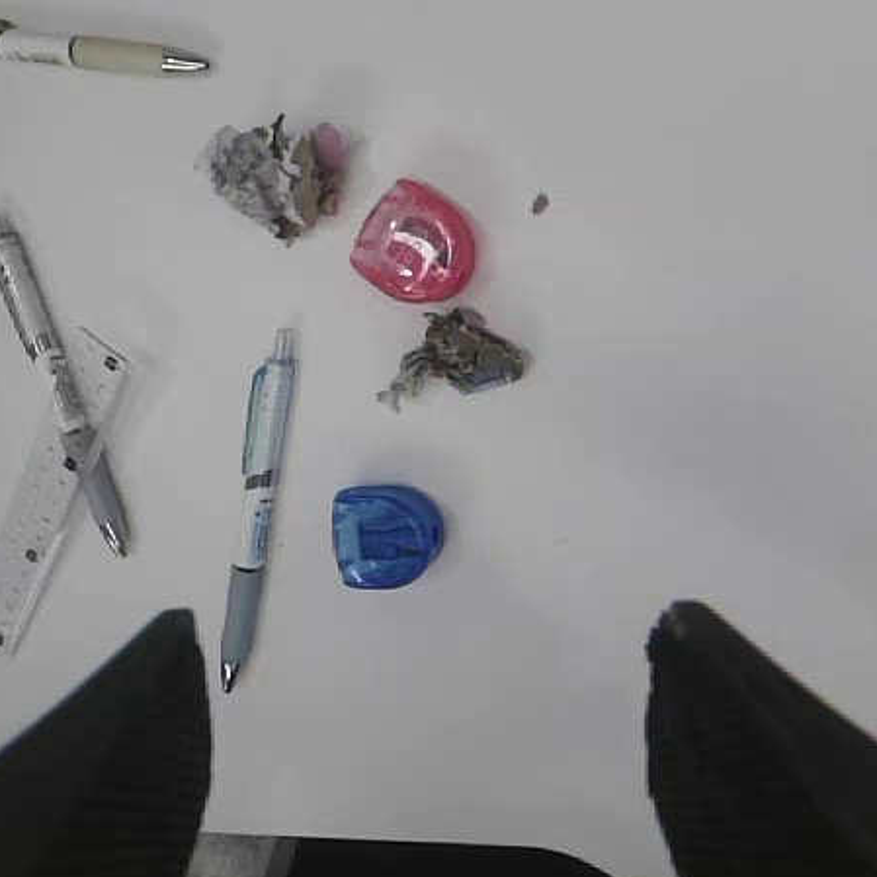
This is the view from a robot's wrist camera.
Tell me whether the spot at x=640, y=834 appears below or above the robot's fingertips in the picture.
below
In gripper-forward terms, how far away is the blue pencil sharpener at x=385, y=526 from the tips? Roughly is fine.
8 in
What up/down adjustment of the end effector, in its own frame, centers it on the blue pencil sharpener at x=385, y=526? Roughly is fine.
down 4 in
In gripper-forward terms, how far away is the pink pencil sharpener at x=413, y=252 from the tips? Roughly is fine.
9 in
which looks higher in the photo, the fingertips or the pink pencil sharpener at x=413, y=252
the pink pencil sharpener at x=413, y=252
